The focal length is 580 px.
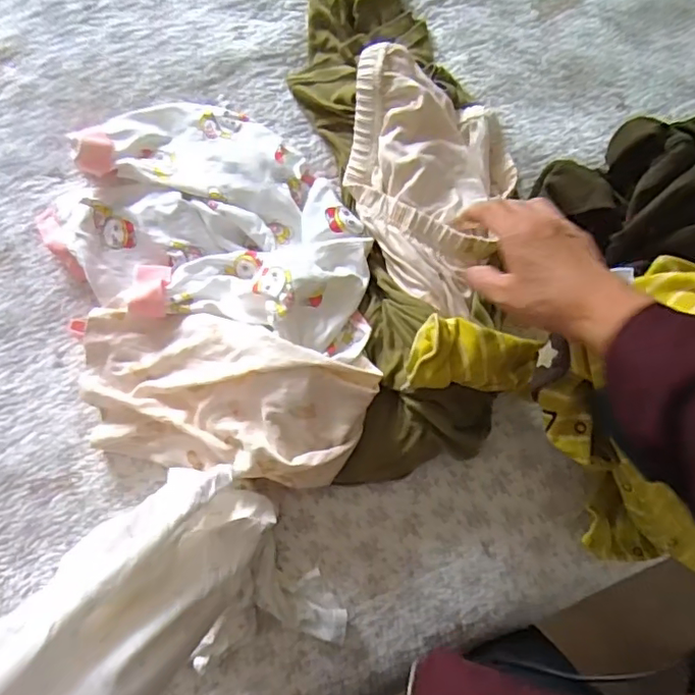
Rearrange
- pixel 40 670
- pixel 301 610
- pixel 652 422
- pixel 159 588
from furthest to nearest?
pixel 301 610
pixel 159 588
pixel 652 422
pixel 40 670

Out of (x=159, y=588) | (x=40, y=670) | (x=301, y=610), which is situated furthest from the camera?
(x=301, y=610)

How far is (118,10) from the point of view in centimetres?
59.7

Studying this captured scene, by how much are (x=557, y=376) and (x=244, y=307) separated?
287mm

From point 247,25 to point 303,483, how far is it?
46.3cm

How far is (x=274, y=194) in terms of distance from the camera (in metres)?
0.552

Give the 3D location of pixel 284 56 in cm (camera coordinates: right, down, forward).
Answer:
(-6.4, -29.9, 59.7)

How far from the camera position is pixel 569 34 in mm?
605

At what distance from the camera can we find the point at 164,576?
1.305 feet

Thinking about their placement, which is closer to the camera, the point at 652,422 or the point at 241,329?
the point at 652,422

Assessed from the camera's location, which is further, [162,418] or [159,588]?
[162,418]

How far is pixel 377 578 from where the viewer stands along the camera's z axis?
0.573m

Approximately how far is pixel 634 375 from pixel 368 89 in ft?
1.204

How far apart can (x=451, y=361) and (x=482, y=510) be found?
0.191 m

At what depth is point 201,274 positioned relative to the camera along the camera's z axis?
1.851ft

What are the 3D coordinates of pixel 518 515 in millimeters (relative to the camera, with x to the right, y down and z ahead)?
(171, 167, 580)

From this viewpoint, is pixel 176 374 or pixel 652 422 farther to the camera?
pixel 176 374

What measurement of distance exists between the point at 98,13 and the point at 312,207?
0.312 metres

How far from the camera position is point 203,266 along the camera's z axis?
22.24 inches

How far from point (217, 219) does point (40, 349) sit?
0.227 metres

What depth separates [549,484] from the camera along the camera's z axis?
582mm

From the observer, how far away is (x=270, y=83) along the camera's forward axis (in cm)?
59.6

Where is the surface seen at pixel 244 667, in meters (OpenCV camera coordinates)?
(-0.103, 0.318, 0.577)
